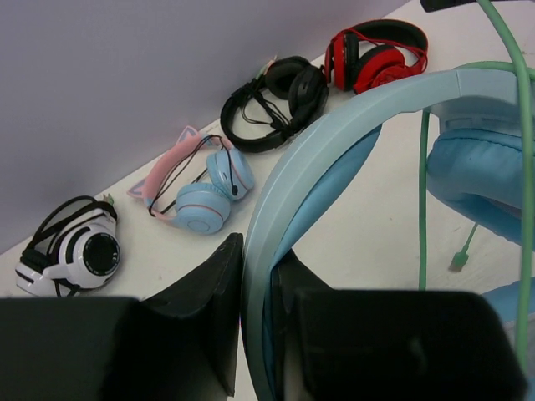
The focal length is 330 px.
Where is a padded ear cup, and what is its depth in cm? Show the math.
Pixel: (282, 71)
Edges: (272, 92), (295, 56)
Span in pixels = √((295 − 272)² + (92 − 56)²) = 43 px
True span ≈ 7.6 cm
Depth = focal length × true span ÷ span in pixels = 330 × 7.6 ÷ 43 = 58.3 cm
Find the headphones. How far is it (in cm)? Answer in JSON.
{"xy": [69, 258], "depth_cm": 45.7}
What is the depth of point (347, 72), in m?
0.528
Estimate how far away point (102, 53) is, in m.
0.469
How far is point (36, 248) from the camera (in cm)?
52.5
